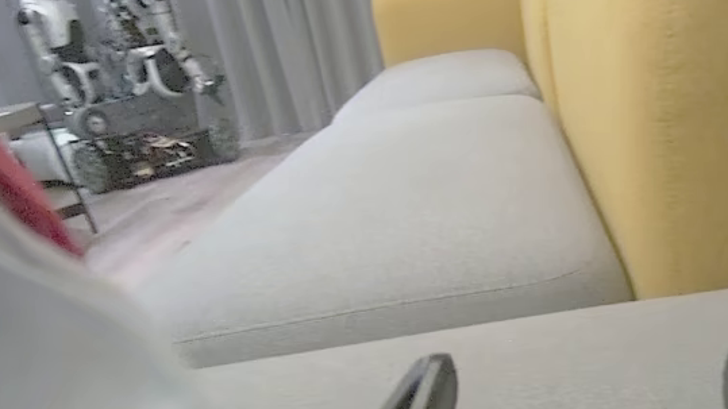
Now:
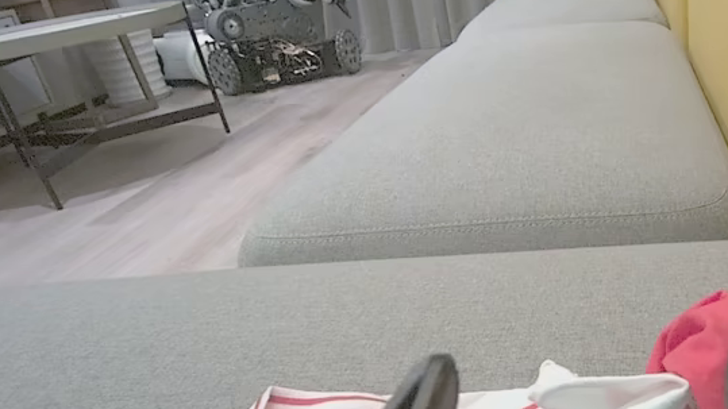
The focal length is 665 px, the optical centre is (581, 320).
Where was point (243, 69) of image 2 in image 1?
[112, 165]
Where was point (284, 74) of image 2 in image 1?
[156, 168]
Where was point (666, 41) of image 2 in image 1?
[535, 113]
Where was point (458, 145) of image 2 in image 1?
[321, 233]
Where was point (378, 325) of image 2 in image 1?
out of view
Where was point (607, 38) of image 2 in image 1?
[477, 114]
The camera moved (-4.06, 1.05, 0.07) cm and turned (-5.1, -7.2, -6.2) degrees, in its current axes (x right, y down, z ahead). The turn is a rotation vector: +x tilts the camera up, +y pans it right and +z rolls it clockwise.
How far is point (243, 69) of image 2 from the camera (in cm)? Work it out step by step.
In image 1: (112, 165)
Lens distortion: small
Without the rotation = (112, 165) rotated by (5.1, 7.2, 6.2) degrees = (238, 72)
Parallax in x = 238 − 243 = -5 px, too small to triangulate
Depth ≈ 305.3 cm
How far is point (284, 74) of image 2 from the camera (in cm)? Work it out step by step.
In image 1: (156, 168)
Lens distortion: small
Without the rotation = (156, 168) rotated by (5.1, 7.2, 6.2) degrees = (277, 78)
Parallax in x = 277 − 284 = -7 px, too small to triangulate
Depth ≈ 313.7 cm
